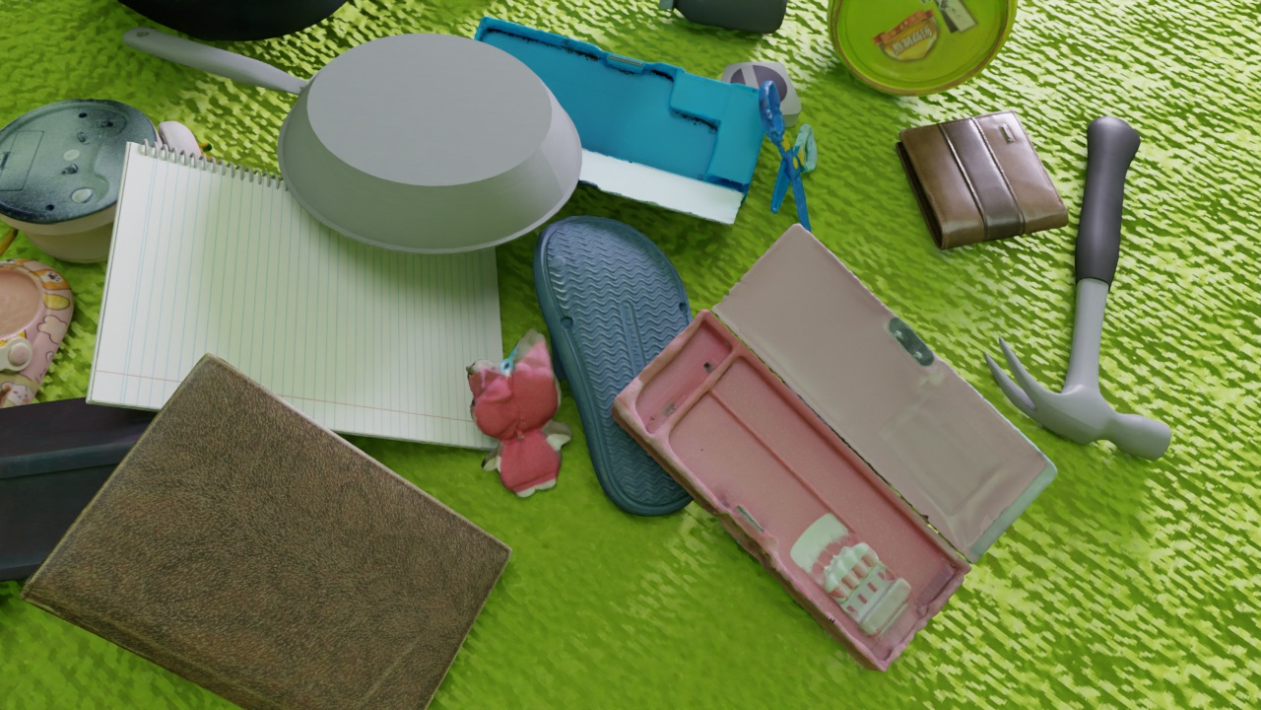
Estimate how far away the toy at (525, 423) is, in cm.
58.8
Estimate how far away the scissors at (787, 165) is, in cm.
70.1
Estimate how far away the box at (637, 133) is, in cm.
69.6
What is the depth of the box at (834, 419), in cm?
56.8
